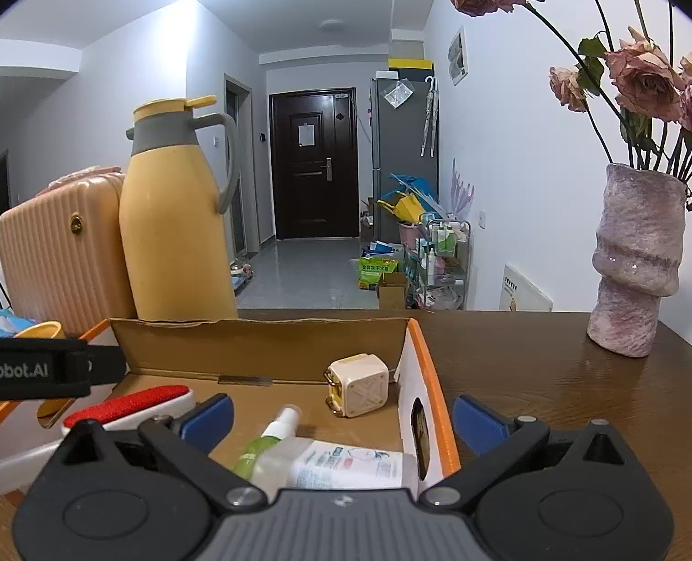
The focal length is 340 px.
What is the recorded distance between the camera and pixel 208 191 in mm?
372

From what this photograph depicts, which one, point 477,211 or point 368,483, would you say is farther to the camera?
point 477,211

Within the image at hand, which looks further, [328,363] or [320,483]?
[328,363]

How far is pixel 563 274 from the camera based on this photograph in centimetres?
86.3

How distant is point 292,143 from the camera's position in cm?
428.3

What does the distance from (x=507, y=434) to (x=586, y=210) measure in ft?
2.990

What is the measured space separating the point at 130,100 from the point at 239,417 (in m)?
3.102

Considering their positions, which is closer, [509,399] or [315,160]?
[509,399]

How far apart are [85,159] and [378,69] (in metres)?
3.580

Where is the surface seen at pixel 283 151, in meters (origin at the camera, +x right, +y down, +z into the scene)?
(-0.841, -1.770, 4.325)

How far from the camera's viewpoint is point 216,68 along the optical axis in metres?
2.636

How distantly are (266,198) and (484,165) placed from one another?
328.0 centimetres

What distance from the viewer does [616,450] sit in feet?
0.184

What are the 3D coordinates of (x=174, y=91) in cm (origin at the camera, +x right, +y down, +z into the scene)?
(-134.8, -156.1, 215.8)

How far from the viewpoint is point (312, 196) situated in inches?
175.73

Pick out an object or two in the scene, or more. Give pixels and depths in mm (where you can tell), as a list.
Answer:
- green spray bottle (262, 449)
- pink vase (635, 262)
- box (253, 344): 306 mm
- white tube (349, 464): 153 mm
- adapter (360, 389): 259 mm

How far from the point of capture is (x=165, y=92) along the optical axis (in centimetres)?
215.7

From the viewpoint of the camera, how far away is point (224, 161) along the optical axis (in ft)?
10.135
